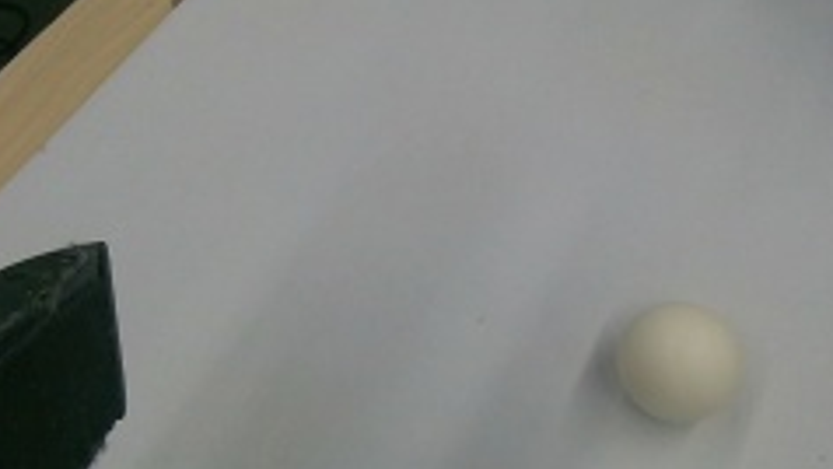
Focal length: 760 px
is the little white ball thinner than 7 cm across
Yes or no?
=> yes
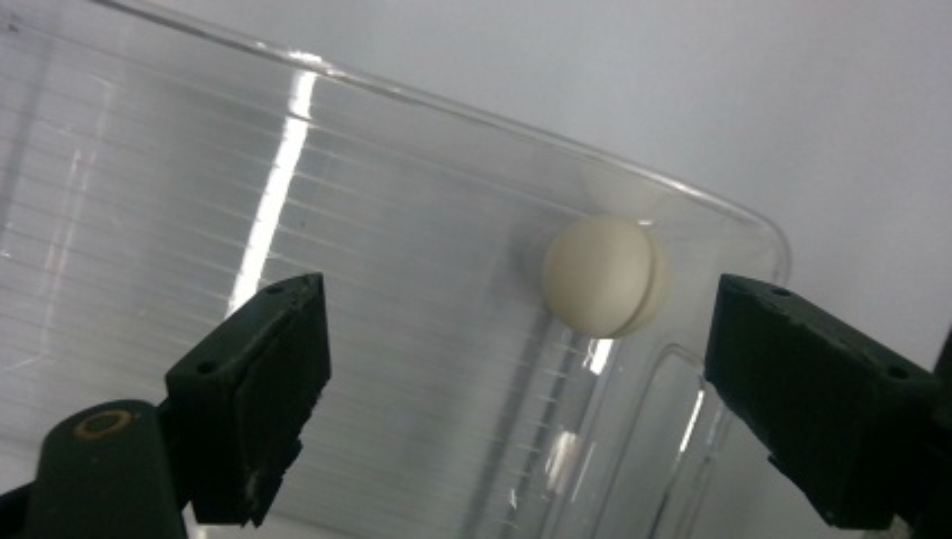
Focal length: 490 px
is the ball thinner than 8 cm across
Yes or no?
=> yes
